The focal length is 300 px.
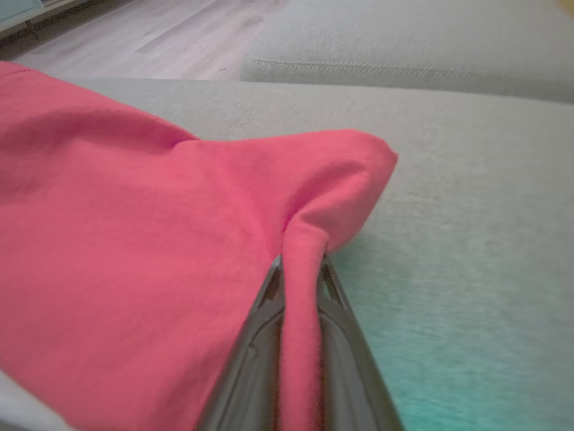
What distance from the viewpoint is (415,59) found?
0.393 metres

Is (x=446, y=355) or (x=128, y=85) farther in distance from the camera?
(x=128, y=85)

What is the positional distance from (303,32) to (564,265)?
45.7 cm

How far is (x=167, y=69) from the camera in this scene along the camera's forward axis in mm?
1340

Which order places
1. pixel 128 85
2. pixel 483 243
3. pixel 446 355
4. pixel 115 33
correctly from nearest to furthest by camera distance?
1. pixel 446 355
2. pixel 483 243
3. pixel 128 85
4. pixel 115 33

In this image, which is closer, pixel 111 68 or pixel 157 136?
pixel 157 136

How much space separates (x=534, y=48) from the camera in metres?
0.370

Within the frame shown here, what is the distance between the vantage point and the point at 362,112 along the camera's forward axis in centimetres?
22.9

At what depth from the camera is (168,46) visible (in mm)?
1536

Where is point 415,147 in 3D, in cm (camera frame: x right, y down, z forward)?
(8.2, -4.3, 18.9)

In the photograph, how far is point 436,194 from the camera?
0.519ft

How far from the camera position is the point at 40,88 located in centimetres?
15.8

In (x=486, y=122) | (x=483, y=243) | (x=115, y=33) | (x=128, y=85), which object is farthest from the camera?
(x=115, y=33)

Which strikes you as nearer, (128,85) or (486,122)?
(486,122)

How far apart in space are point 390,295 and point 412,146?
0.360 ft

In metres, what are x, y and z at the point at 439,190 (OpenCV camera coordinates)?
(0.084, -0.014, 0.160)

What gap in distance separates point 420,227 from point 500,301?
47mm

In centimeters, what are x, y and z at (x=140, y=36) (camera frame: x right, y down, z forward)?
(-80.6, -98.0, 170.3)

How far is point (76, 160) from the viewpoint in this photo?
5.97 inches

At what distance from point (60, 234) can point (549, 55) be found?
20.90 inches

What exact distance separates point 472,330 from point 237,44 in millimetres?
1641

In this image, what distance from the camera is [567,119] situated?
20.6cm

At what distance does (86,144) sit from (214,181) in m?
0.072
